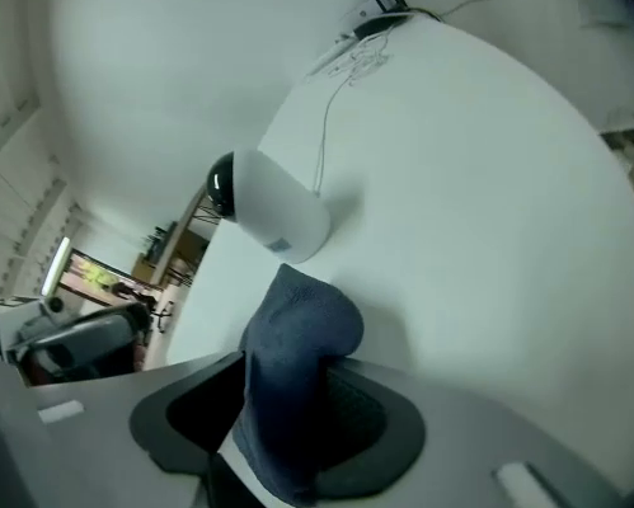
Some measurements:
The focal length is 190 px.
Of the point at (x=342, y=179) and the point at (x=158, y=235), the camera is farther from the point at (x=158, y=235).
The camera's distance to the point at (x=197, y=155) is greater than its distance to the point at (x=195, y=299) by 0.83 m.
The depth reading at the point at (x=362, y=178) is 0.18 m.
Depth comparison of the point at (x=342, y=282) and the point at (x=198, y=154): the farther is the point at (x=198, y=154).
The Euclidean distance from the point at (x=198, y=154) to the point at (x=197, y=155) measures 0.02 m.
